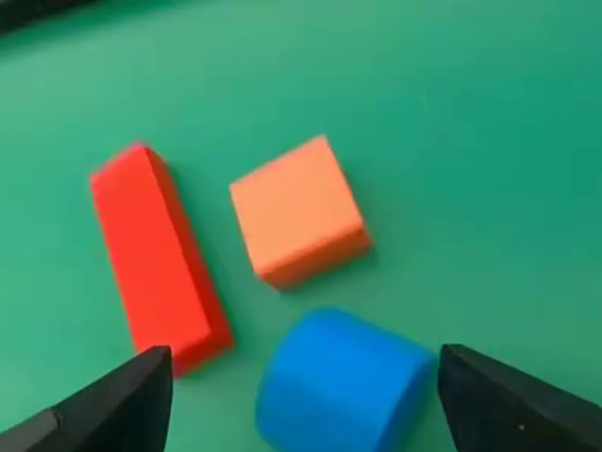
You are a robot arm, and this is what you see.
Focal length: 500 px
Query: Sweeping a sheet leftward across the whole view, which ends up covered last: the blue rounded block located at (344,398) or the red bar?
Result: the red bar
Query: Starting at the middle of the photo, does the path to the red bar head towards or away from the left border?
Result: towards
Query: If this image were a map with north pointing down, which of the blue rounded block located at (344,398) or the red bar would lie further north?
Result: the blue rounded block
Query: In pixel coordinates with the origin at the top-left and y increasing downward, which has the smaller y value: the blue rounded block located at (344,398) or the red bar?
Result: the red bar
